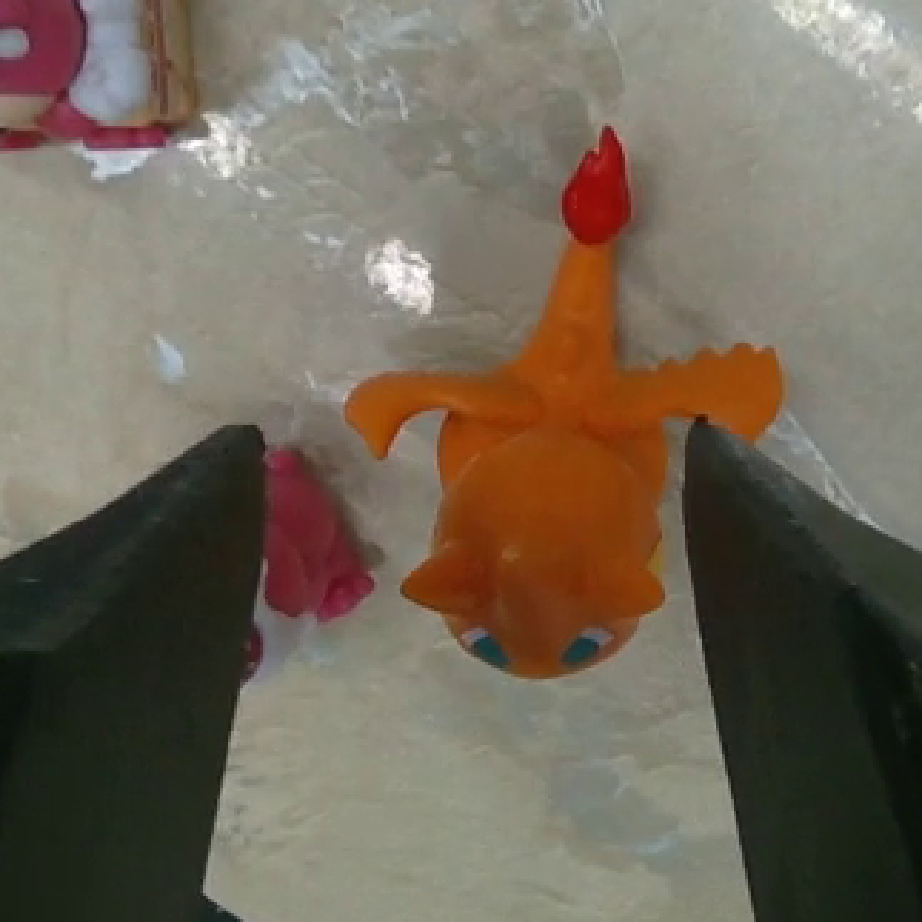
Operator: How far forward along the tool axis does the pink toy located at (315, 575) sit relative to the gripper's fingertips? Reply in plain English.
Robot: The gripper's remaining advance to be level with the pink toy located at (315, 575) is 1.6 centimeters.
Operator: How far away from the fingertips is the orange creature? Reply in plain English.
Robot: Right now, the orange creature is 2.9 centimeters from the gripper tips.
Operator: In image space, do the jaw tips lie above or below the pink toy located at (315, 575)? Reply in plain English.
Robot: The jaw tips appear above the pink toy located at (315, 575) in the shot.
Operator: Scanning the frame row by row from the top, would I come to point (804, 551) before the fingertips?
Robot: No.
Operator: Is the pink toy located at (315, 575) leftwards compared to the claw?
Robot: yes
